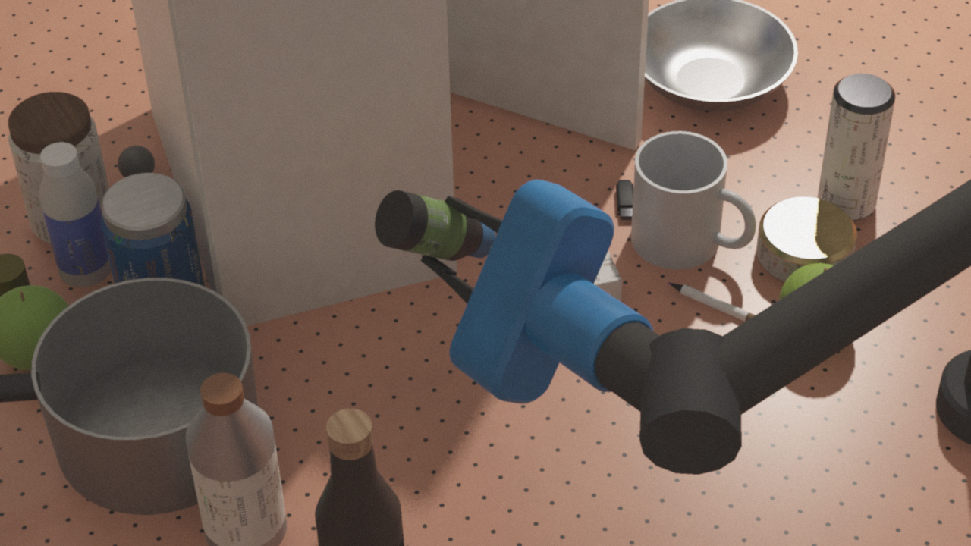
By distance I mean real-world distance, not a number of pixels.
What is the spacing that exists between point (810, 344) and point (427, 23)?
0.417 metres

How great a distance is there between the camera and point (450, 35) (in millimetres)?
1783

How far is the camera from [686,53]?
6.126ft

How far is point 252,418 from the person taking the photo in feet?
4.514

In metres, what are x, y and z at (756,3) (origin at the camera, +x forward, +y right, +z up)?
(1.930, 0.276, 0.275)

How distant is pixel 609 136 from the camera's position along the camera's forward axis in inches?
69.86

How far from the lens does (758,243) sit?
1.657 m

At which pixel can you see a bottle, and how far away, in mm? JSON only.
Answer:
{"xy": [235, 468], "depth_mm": 1373}

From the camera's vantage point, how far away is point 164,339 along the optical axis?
1580mm

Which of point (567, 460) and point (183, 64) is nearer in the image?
point (183, 64)

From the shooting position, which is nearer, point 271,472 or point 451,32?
point 271,472

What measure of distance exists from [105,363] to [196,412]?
9.1cm

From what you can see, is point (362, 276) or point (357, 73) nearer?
point (357, 73)

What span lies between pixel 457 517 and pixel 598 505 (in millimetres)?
110

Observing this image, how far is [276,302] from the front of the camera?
1.619 metres

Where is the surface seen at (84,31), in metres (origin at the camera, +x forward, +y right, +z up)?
(1.915, -0.405, 0.244)

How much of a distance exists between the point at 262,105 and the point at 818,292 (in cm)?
46.9

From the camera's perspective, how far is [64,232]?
1614 mm

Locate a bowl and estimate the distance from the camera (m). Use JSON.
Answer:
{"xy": [717, 53], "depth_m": 1.867}
